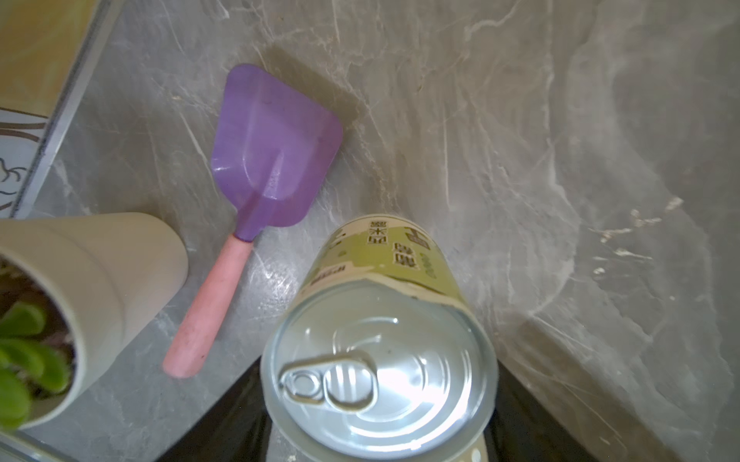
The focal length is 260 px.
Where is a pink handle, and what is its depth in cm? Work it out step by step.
Location: (188, 349)
Edges: (176, 377), (242, 241)
Size in the image = √((242 - 176)² + (377 - 241)²) = 151 px
Actual size ≈ 10.0 cm
Depth = focal length · actual size / size in the image = 260 · 10.0 / 151 = 17.2 cm
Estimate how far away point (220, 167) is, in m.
0.170
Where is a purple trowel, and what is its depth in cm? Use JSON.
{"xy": [278, 135], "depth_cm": 16.5}
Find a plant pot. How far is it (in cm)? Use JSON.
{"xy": [106, 263], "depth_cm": 13.0}
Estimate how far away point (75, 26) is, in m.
0.165
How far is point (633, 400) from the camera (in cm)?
23.3
